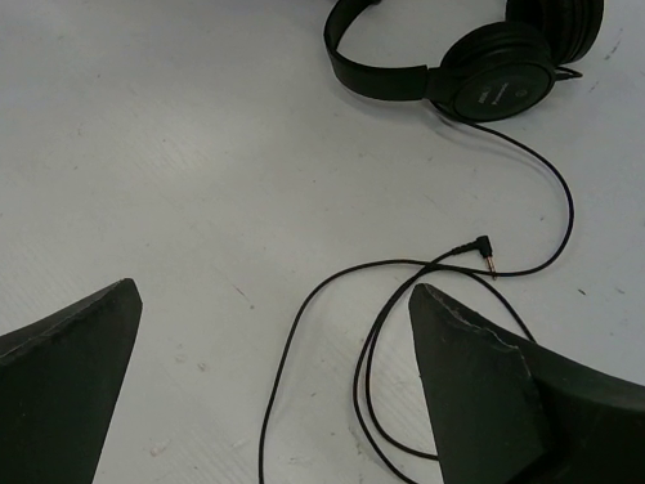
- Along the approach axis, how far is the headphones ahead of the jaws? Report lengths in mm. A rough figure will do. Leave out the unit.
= 192
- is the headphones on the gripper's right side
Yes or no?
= Yes.
